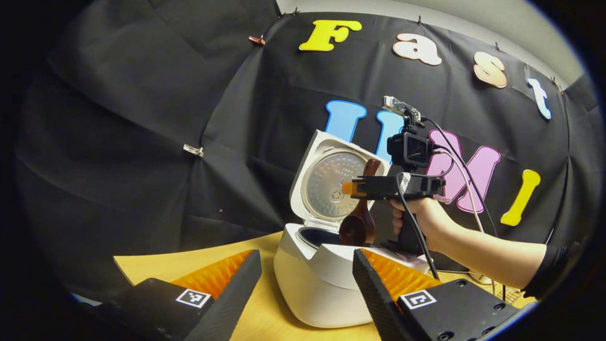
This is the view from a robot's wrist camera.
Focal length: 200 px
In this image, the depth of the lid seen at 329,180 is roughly 0.48m.
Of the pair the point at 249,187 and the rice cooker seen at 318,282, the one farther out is the point at 249,187.
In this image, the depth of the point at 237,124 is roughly 0.82m.
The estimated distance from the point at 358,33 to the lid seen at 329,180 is 0.88m.
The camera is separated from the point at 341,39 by 0.76m.
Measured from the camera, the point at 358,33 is 0.74m away.
